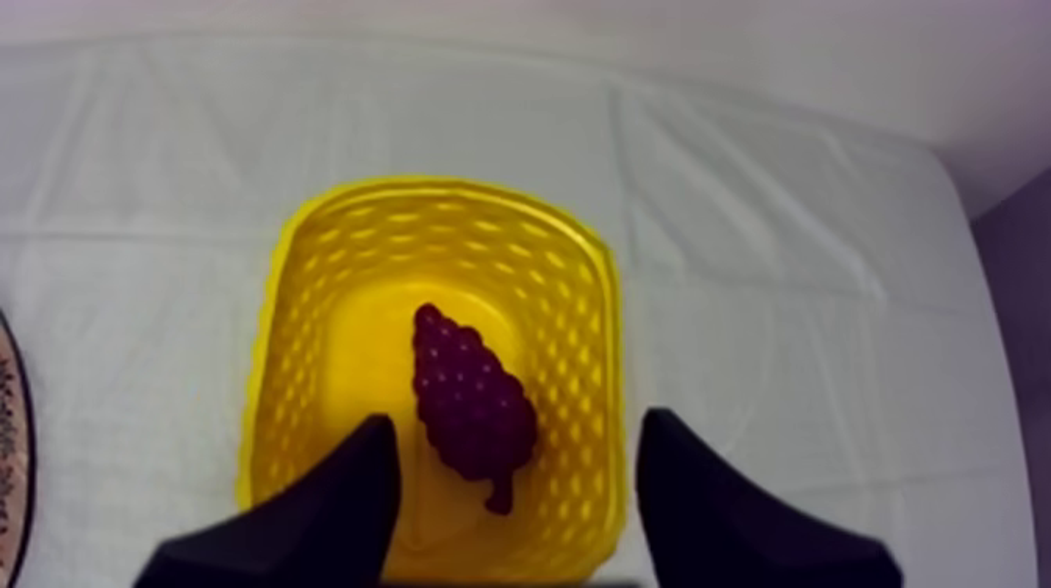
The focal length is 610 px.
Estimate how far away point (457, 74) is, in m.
0.497
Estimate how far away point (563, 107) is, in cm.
50.8
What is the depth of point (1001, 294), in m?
0.743
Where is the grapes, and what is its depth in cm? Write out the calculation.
Pixel: (468, 405)
Endpoints: (429, 440), (509, 372)
Span in the image = sqrt((509 - 429)**2 + (440 - 372)**2) = 105 px
True span ~ 6.3 cm
Distance from the camera = focal length * true span / span in the image = 610 * 6.3 / 105 = 36.6 cm
